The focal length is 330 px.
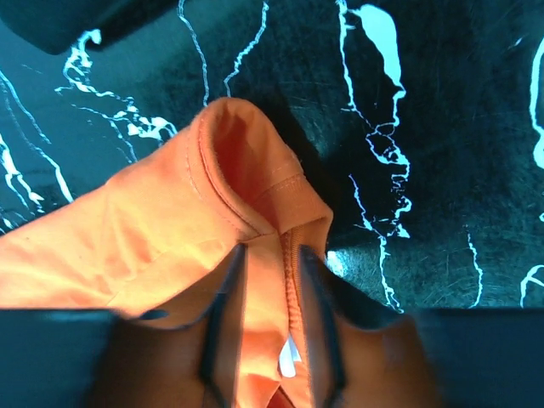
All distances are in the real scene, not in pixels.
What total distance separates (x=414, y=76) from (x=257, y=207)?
0.07m

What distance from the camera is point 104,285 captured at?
0.21 m

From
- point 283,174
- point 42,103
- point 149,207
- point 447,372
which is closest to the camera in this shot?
point 447,372

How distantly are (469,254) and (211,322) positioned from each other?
10.5 cm

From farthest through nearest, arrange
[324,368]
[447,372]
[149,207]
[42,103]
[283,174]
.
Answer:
[42,103] → [149,207] → [283,174] → [324,368] → [447,372]

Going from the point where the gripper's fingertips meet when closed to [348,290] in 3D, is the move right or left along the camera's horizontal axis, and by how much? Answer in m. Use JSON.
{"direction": "right", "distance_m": 0.022}

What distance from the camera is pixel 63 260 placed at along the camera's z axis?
0.21m

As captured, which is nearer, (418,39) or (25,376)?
(25,376)

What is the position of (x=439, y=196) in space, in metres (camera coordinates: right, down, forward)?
(0.060, -0.004, 0.121)

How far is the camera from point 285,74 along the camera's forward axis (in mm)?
122

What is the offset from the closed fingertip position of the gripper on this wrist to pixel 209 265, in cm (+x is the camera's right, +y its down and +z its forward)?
(-3.0, 0.9, 1.1)

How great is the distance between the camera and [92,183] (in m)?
0.19

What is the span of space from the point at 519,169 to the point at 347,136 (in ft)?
0.19

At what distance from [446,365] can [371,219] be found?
4.24 inches

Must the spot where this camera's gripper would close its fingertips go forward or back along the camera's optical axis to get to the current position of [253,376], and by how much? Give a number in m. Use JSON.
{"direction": "forward", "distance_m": 0.022}

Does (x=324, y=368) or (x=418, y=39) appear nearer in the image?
(x=324, y=368)

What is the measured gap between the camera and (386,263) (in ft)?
0.47

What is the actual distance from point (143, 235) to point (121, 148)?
4.7 centimetres

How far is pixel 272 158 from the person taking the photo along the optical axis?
5.03 inches

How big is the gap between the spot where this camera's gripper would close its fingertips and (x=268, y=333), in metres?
0.04

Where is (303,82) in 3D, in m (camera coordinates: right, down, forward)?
(0.010, -0.045, 0.121)

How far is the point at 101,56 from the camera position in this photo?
0.15 metres

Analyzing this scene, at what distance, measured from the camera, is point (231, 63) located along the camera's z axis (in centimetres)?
12.8

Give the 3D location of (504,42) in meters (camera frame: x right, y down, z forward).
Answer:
(0.066, -0.047, 0.094)

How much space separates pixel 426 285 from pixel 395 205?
1.54 inches

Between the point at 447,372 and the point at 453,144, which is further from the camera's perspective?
the point at 453,144

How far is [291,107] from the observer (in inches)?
5.00
